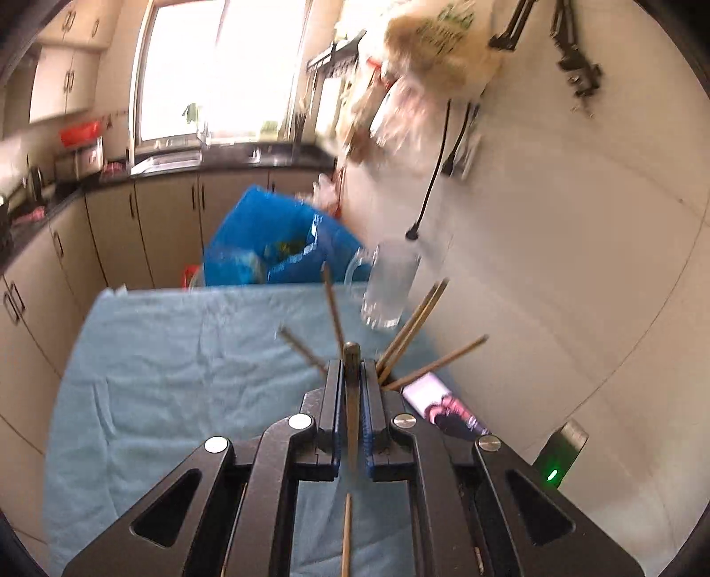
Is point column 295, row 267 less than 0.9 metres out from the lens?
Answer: yes
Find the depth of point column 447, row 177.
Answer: 0.578 metres
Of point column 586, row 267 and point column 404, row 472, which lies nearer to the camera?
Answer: point column 404, row 472
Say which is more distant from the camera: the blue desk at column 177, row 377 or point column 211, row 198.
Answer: point column 211, row 198
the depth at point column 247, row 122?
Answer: 1.507 metres
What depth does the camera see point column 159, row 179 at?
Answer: 1.015 metres
